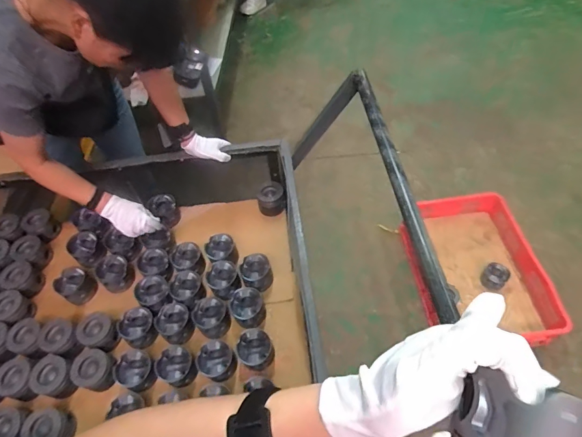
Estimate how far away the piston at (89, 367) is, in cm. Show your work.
Edge pixels: (70, 370), (112, 370)
Physical size ≈ 10.9 cm
Size in the image = 112 - 70 = 42 px
Focal length ≈ 390 px
Distance = focal length · physical size / size in the image = 390 · 10.9 / 42 = 101.2 cm
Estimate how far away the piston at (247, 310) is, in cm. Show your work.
Edge pixels: (247, 287), (247, 328)
Physical size ≈ 11.7 cm
Size in the image = 328 - 287 = 41 px
Distance = focal length · physical size / size in the image = 390 · 11.7 / 41 = 111.3 cm
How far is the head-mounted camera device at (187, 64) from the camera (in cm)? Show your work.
Edge pixels: (196, 47), (182, 86)
Physical size ≈ 8.3 cm
Size in the image = √((196 - 182)² + (86 - 47)²) = 41 px
Distance = focal length · physical size / size in the image = 390 · 8.3 / 41 = 79.0 cm
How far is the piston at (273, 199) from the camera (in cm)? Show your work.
Edge pixels: (271, 181), (271, 216)
Physical size ≈ 11.4 cm
Size in the image = 216 - 181 = 35 px
Distance = focal length · physical size / size in the image = 390 · 11.4 / 35 = 127.0 cm
